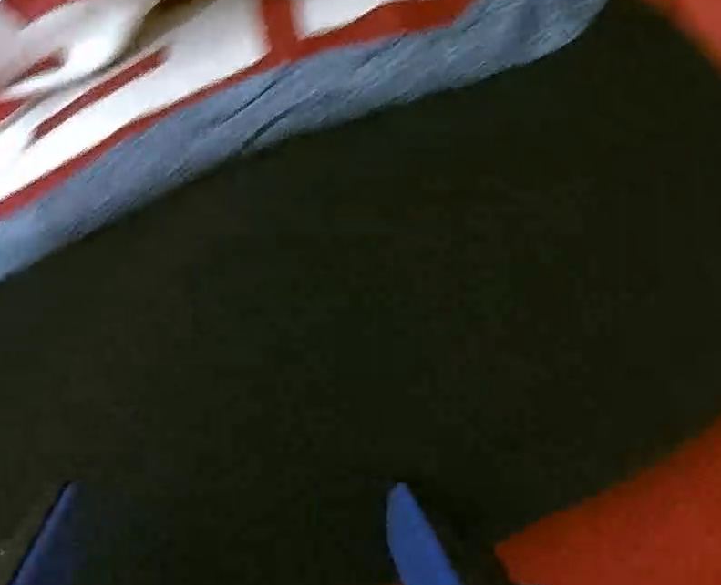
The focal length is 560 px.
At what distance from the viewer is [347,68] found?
0.618ft

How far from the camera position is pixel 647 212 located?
0.16 meters

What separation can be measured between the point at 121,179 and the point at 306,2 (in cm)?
11.7

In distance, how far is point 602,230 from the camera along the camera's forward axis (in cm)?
16.4

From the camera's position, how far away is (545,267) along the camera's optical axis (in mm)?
165

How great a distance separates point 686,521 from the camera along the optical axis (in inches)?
5.46

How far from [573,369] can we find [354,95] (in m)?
0.12

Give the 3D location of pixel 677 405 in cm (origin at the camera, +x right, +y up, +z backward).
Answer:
(9.8, -3.0, -14.6)

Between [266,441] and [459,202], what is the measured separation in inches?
3.79

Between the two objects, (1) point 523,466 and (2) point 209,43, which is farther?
(2) point 209,43

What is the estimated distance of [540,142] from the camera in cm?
17.6

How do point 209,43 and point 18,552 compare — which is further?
point 209,43

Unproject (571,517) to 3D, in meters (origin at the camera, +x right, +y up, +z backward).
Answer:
(0.065, -0.062, -0.145)

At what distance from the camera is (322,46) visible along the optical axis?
0.22 m

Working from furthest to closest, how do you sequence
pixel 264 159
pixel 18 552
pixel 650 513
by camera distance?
1. pixel 264 159
2. pixel 650 513
3. pixel 18 552

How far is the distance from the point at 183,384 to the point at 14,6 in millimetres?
168

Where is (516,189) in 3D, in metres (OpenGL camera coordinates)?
(0.051, 0.033, -0.174)

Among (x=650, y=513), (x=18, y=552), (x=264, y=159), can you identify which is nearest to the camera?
(x=18, y=552)

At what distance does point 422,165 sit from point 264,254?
0.06 metres

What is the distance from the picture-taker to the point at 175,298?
180 mm

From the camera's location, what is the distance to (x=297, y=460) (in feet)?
0.53

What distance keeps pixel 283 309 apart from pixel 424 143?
73 millimetres
